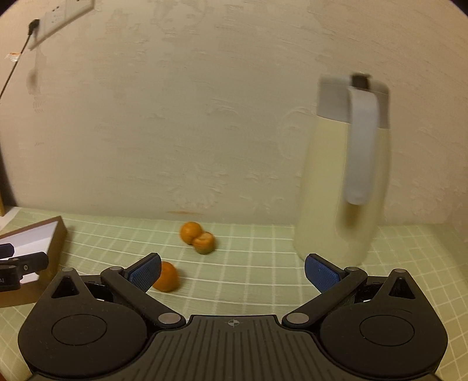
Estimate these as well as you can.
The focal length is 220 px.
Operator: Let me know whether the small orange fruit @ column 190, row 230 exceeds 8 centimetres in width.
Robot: Nope
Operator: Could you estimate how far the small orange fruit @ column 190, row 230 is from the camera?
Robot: Around 353 millimetres
